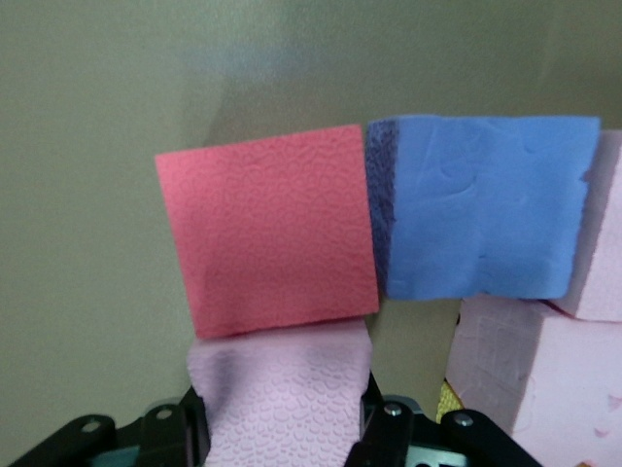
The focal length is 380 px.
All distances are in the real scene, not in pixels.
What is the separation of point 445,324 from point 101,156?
0.181m

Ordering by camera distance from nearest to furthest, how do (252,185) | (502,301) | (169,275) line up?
(252,185) < (502,301) < (169,275)

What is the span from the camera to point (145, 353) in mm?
187

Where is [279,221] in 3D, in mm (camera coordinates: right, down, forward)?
(-10, -4, 110)

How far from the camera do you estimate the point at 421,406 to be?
202 mm

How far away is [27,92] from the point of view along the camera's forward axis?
0.512ft

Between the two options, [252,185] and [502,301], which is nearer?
[252,185]

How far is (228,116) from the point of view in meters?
0.161

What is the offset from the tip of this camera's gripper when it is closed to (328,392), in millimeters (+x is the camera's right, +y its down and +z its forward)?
(16, -10, -45)

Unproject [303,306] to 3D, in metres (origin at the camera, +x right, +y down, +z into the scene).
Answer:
(-0.003, 0.022, 0.117)

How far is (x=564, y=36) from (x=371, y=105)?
8.7 cm

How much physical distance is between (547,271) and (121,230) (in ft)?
0.563

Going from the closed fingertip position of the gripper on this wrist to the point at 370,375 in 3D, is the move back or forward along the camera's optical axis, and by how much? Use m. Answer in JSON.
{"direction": "back", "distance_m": 0.023}

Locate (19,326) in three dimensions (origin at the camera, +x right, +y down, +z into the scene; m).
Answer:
(-0.142, 0.044, 0.181)

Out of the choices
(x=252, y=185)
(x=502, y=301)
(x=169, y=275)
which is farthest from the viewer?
(x=169, y=275)

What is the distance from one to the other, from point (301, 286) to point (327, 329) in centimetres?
1.8

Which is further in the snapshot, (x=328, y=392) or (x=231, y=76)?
(x=231, y=76)

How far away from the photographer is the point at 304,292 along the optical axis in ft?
0.379

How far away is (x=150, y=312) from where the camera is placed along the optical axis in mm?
182

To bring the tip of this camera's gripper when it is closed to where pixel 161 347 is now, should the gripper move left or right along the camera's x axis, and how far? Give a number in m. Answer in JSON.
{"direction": "left", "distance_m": 0.065}

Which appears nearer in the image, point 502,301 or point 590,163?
point 590,163

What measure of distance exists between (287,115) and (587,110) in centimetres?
13.4

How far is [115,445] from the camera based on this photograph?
106 mm

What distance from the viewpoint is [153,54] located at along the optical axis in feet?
0.506

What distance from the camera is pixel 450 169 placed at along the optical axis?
0.366 feet

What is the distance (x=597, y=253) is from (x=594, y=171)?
25 mm

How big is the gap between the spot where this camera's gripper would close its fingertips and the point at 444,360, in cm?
8.6
